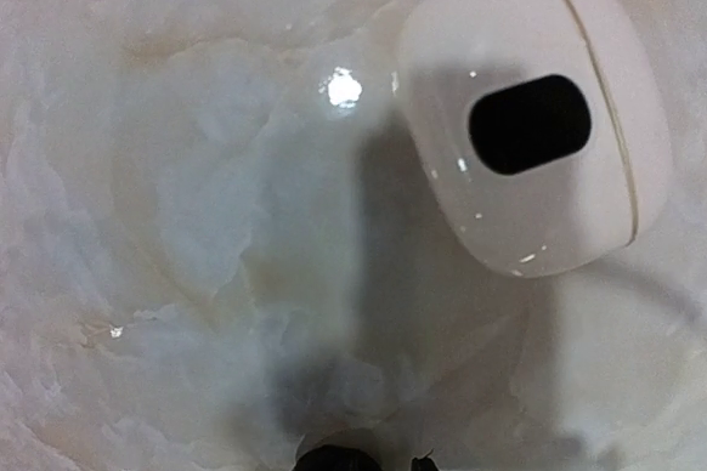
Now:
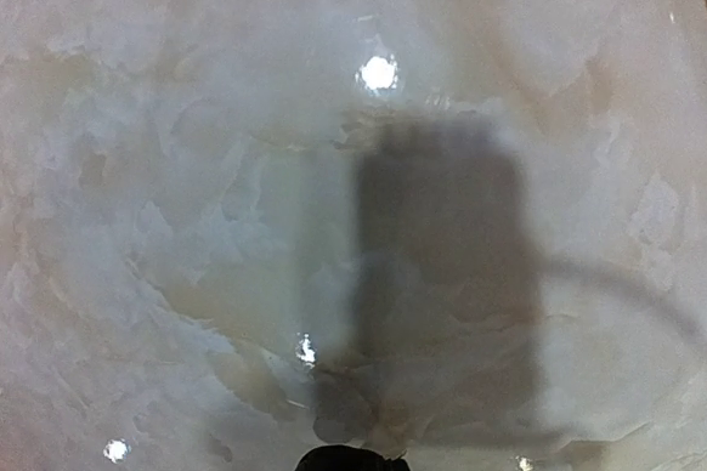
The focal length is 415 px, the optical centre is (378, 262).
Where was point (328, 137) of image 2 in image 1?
[76, 339]
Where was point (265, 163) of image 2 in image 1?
[51, 354]
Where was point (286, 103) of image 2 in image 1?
[48, 314]
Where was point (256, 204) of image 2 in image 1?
[56, 381]
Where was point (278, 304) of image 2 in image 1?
[90, 444]
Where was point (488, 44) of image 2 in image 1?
[152, 256]
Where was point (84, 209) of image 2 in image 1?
out of view
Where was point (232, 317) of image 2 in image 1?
[71, 449]
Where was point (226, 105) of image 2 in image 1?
[20, 312]
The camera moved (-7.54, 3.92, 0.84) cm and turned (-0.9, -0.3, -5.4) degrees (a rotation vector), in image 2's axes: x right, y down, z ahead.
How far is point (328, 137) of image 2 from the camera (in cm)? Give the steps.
Same point in image 1: (76, 339)
Lens distortion: too large to triangulate
Estimated depth ≈ 8.7 cm
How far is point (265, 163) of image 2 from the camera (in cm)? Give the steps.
Same point in image 1: (51, 354)
Lens distortion: too large to triangulate
Estimated depth ≈ 8.9 cm
